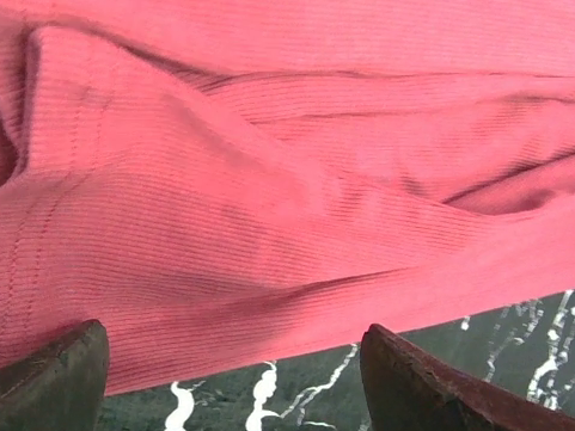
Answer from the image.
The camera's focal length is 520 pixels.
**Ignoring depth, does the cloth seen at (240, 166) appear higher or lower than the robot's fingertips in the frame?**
In the frame, the cloth seen at (240, 166) appears higher than the robot's fingertips.

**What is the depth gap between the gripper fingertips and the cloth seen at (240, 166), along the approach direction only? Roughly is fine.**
The cloth seen at (240, 166): 4 cm.

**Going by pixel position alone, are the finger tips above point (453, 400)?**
Yes.

